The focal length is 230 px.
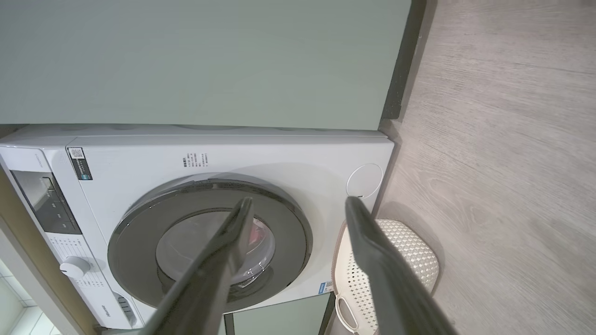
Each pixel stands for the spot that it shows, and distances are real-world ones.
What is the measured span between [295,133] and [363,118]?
0.175 metres

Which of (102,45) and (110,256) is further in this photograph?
(110,256)

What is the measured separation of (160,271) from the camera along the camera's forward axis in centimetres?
60.2

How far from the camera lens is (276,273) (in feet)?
2.334

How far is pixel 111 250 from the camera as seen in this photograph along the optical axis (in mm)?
489

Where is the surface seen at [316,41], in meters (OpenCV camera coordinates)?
(0.034, -0.290, 0.449)

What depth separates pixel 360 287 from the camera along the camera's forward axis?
0.744m

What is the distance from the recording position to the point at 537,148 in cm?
34.7

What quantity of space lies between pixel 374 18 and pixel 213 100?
1.203ft

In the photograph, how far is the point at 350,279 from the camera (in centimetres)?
75.2

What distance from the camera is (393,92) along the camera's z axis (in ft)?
1.877

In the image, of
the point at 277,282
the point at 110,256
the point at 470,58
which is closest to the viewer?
the point at 470,58

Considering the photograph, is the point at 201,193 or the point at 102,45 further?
the point at 201,193

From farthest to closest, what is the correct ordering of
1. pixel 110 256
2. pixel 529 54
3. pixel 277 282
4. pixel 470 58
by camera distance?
pixel 277 282, pixel 110 256, pixel 470 58, pixel 529 54

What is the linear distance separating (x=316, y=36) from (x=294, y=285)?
751 millimetres

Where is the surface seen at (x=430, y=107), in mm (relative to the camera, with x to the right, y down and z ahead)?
(314, -192, 542)

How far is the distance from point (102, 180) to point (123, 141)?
9.7cm

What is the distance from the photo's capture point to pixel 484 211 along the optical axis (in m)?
0.432

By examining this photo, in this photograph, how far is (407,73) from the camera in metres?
0.582

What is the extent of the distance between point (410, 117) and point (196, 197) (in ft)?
1.873

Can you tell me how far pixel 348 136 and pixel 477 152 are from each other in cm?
27.3

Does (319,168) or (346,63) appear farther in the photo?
(319,168)

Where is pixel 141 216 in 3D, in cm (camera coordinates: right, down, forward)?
(-33.0, 6.1, 47.3)
